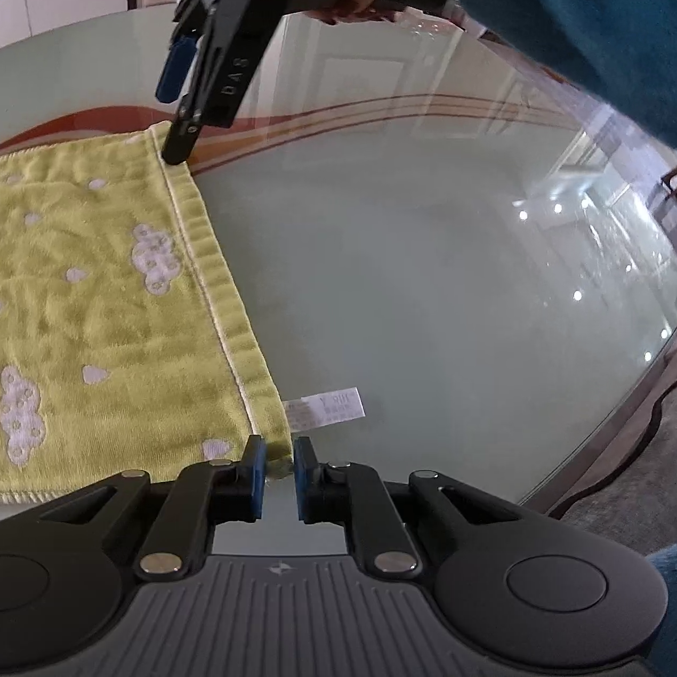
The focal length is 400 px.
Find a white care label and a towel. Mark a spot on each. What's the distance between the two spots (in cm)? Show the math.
White care label: at (336, 406), depth ≈ 18.7 cm
Towel: at (49, 324), depth ≈ 18.2 cm
Gap across the image ≈ 15.1 cm
Depth gap = 18.7 - 18.2 = 0.5 cm
Total distance = √(gap across the image² + depth gap²) = √(15.1² + 0.5²) = 15.1 cm
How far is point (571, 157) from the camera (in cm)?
35.2
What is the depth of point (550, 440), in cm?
19.6
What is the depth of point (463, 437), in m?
0.189
